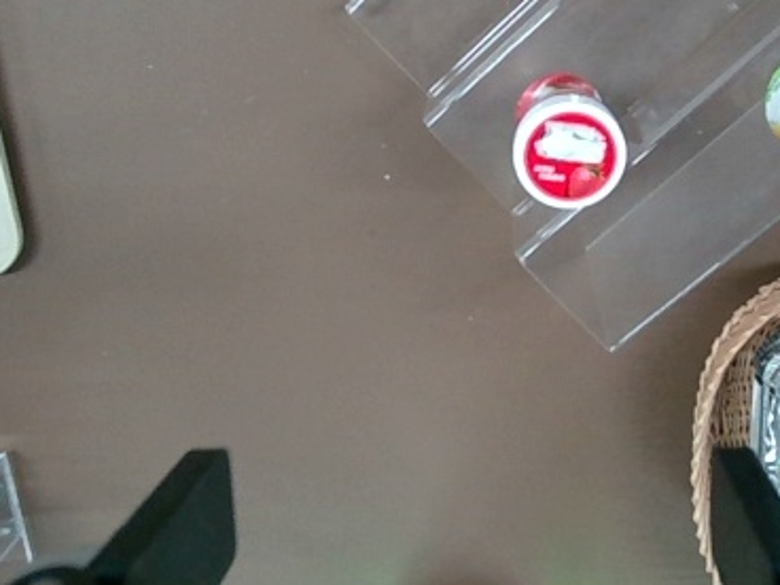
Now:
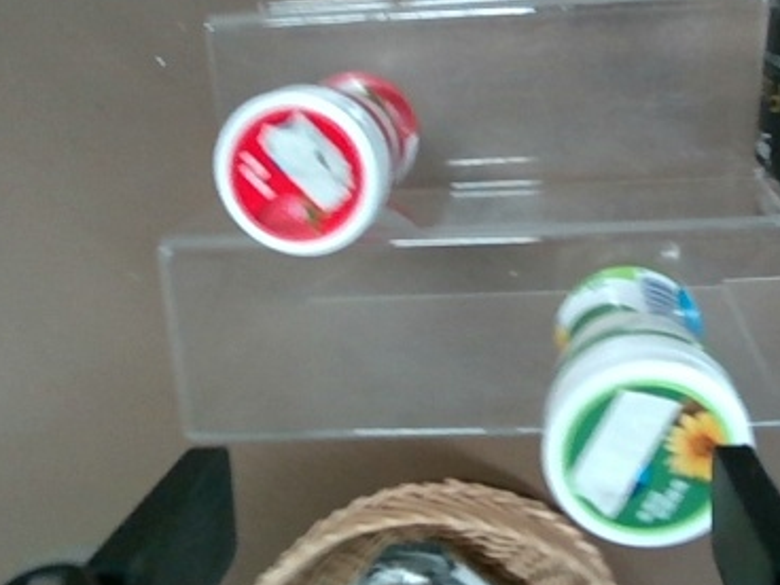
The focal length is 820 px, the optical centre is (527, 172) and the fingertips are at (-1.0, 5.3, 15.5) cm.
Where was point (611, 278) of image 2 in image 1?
out of view
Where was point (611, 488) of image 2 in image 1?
out of view
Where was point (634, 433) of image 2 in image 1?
out of view
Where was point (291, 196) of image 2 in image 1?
[576, 169]
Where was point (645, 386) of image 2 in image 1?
out of view
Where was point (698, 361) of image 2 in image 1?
out of view
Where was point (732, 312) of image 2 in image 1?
out of view
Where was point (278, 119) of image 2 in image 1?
[539, 134]
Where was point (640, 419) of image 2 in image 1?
out of view
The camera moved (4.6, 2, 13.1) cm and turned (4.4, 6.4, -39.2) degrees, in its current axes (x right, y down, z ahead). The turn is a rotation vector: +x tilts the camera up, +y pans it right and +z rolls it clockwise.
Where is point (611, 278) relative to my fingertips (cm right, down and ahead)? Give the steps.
Match in image 1: out of view, so can't triangulate
Depth ≈ 28.2 cm
Right of the camera = (x - centre x) × depth / focal length = (611 - 527) × 28.2 / 820 = 2.9 cm
Down from the camera = (y - centre y) × depth / focal length = (278 - 172) × 28.2 / 820 = 3.6 cm
From the fingertips = (right, down, depth) - fingertips = (2.9, 3.6, 28.2) - (-1.0, 5.3, 15.5) = (3.9, -1.7, 12.7) cm
Would closing now pinch that exact spot? no
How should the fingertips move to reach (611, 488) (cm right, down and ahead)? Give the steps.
Match in image 1: out of view, so can't triangulate
Depth ≈ 21.6 cm
Right of the camera = (x - centre x) × depth / focal length = (611 - 527) × 21.6 / 820 = 2.2 cm
Down from the camera = (y - centre y) × depth / focal length = (488 - 172) × 21.6 / 820 = 8.3 cm
From the fingertips = (right, down, depth) - fingertips = (2.2, 8.3, 21.6) - (-1.0, 5.3, 15.5) = (3.2, 3.0, 6.1) cm
Would closing now pinch that exact spot? no
